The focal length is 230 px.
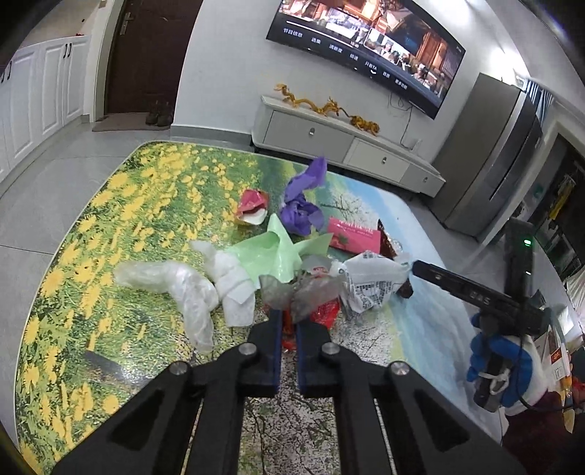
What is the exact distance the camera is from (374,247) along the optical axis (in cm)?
26.0

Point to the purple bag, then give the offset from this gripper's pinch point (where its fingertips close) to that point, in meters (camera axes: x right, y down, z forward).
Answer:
[304,201], offset (0.016, -0.085, 0.120)

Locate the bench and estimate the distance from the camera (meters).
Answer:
[121, 234], 0.189 meters

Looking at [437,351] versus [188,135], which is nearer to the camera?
[437,351]

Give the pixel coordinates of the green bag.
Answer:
(278,249)

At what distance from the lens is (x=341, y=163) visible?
1512 millimetres

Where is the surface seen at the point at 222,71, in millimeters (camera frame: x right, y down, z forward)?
(-444, -1153, 1095)

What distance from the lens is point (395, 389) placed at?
0.057 meters

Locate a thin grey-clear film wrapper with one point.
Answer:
(293, 289)

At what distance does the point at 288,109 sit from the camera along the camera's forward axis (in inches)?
45.33

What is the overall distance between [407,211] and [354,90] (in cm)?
140.4

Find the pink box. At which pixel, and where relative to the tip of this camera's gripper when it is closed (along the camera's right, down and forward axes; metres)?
(351, 234), offset (0.075, -0.049, 0.134)

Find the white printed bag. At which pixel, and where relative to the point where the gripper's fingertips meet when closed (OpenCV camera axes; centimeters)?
(369, 281), offset (8.0, 0.1, 8.1)

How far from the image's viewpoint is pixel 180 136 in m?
1.376

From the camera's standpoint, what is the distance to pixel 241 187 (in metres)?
0.309

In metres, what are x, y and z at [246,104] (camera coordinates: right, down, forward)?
(-0.301, -0.984, 1.319)

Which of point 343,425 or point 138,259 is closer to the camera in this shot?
point 343,425

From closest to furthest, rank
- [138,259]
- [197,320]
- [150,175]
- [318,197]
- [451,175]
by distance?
[197,320] → [138,259] → [150,175] → [318,197] → [451,175]

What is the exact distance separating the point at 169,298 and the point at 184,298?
3.6cm

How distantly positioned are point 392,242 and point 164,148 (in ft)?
1.307

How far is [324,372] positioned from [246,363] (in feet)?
0.094

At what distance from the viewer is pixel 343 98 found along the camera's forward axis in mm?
1370

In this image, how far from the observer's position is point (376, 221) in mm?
367
